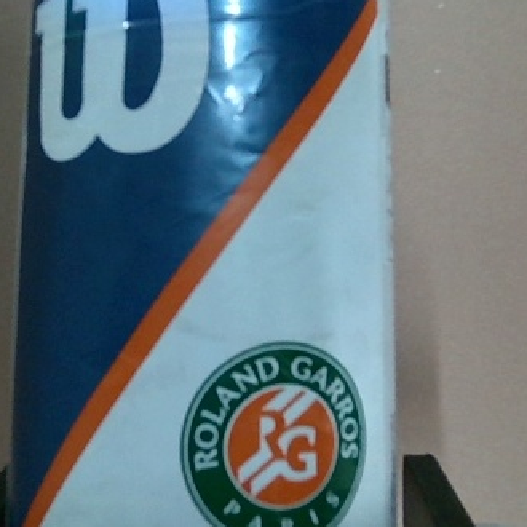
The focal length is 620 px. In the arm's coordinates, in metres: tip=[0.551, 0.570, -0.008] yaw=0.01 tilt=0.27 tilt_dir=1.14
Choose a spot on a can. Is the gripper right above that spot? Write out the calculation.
Can: pixel (203, 462)
Going straight down, the gripper lands at: (225, 475)
Error right in the image ≈ -0.007 m
Error up in the image ≈ 0.017 m
Image right, in the arm's axes = (cos(yaw), sin(yaw)) = (cos(0.01), sin(0.01)) = (1.000, 0.010)
Image up, in the arm's axes = (-sin(yaw), cos(yaw)) = (-0.010, 1.000)
Move = error right * image right + error up * image up = -0.007 * (1.000, 0.010) + 0.017 * (-0.010, 1.000) = (-0.007, 0.017) m
New position = tip + move = (0.551, 0.570) + (-0.007, 0.017) = (0.544, 0.587) m
Length of the move = sqrt((-0.007)^2 + 0.017^2) = 0.018 m
Lined up (within 0.02 m)? 0.018 < 0.02, so yes
